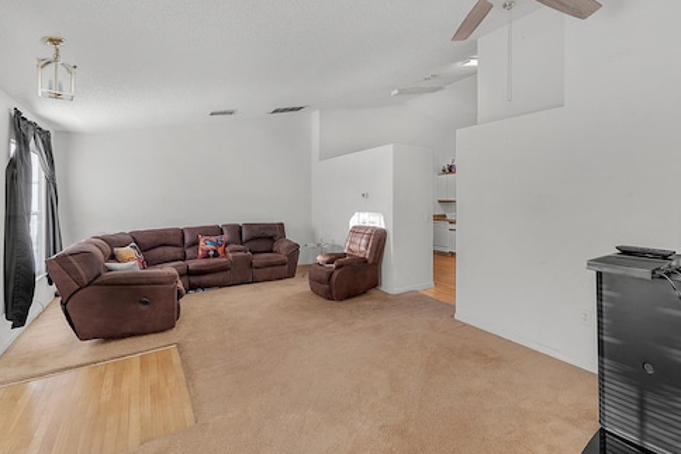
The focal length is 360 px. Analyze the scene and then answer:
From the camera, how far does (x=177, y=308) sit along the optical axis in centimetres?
431

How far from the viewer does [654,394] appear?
1278 millimetres

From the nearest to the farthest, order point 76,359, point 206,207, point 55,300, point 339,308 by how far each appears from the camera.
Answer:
point 76,359, point 339,308, point 55,300, point 206,207

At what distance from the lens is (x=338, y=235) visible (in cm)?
680

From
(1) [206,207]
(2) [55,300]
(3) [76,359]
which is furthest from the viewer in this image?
(1) [206,207]

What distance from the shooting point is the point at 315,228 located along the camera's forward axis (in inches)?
306

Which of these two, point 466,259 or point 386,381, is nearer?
point 386,381

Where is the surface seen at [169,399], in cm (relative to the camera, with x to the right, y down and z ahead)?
(-118, 121, 279)

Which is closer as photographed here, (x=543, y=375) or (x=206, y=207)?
(x=543, y=375)

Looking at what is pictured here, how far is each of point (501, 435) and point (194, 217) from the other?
626cm

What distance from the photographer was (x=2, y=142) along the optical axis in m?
3.84

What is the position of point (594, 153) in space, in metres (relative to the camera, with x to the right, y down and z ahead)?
(2.00, -0.58, 2.60)

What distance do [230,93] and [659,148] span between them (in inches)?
177

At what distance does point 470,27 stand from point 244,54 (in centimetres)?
203

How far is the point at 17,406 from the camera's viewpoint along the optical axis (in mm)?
2811

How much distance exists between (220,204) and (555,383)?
621 centimetres

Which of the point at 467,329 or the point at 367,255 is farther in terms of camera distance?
the point at 367,255

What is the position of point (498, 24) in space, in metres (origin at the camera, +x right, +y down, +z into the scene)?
(1.58, -2.02, 3.33)

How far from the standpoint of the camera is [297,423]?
7.79 ft

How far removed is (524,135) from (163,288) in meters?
3.93

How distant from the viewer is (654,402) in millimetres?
1282

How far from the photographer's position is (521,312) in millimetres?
3282

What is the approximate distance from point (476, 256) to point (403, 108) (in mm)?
4892
